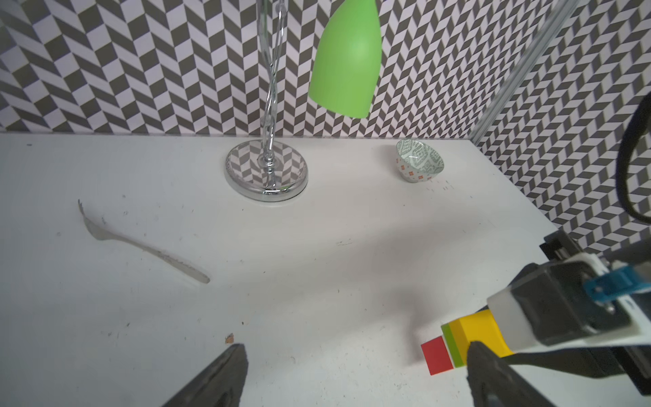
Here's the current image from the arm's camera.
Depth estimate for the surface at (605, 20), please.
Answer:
53.8 cm
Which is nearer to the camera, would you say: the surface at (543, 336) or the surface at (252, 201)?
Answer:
the surface at (543, 336)
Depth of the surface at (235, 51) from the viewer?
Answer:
38.1 cm
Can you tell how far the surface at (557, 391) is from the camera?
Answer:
32.3 cm
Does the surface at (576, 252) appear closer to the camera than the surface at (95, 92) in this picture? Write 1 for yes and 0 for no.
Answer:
1
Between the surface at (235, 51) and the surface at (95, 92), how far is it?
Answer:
21.7 cm
